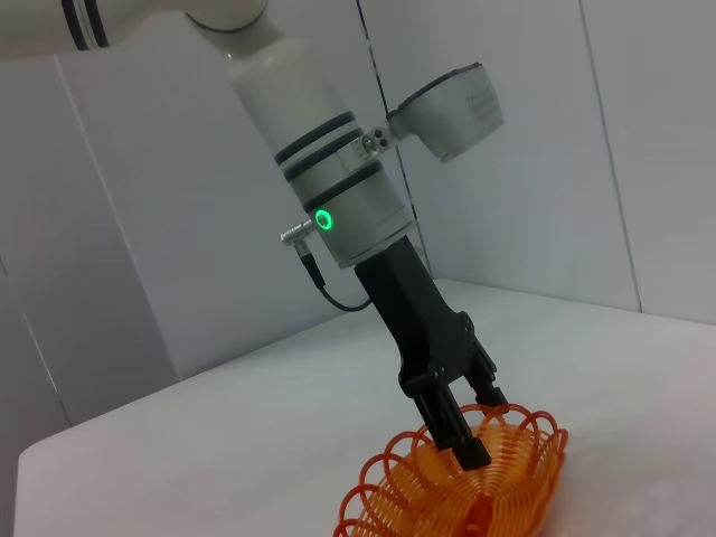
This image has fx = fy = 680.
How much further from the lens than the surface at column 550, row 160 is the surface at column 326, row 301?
27.4 centimeters.
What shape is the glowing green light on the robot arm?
The green light is shaped like a ring.
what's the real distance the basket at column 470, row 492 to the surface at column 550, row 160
40.2 centimeters.
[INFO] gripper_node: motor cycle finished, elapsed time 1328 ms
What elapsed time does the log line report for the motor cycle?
1328 ms
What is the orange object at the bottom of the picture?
It is a woven basket with a looped rim.
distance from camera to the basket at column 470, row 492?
46.0 centimeters.
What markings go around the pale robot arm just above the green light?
Dark bands
